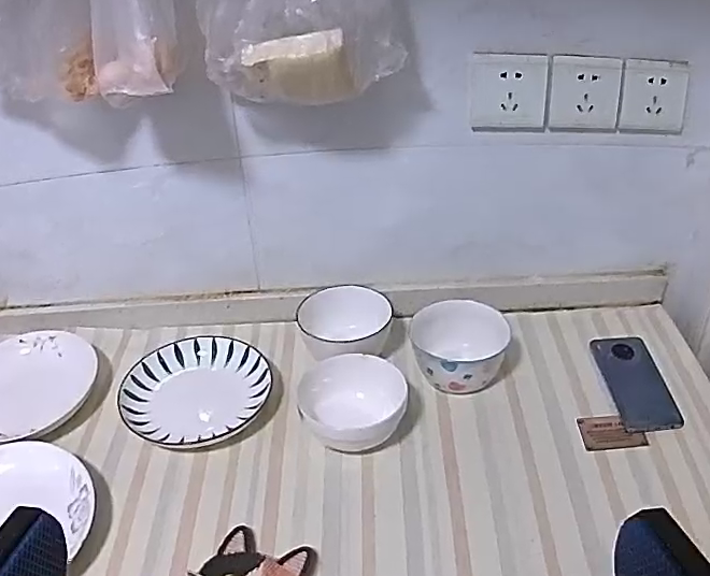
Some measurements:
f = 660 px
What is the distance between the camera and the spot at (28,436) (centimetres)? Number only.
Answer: 66.4
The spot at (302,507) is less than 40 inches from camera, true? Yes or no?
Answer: yes
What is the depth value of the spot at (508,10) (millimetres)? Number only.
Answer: 643
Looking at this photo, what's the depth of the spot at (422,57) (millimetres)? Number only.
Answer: 674
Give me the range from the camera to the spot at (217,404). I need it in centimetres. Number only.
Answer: 73.0
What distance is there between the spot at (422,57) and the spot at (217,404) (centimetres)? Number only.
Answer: 44.0
